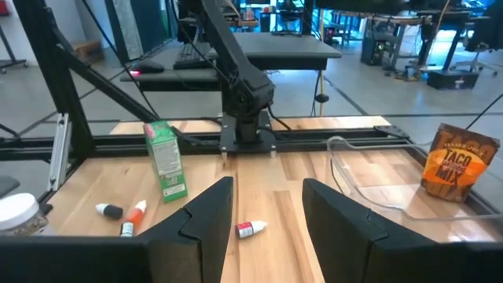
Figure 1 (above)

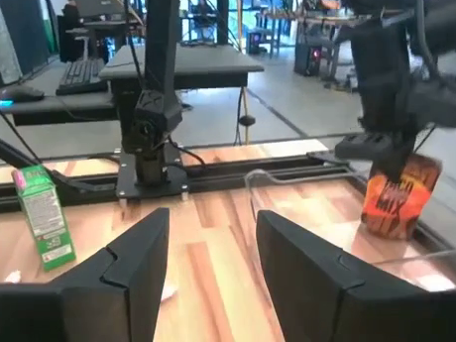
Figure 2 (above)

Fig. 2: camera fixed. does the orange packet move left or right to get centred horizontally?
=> Left
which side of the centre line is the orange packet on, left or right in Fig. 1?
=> Right
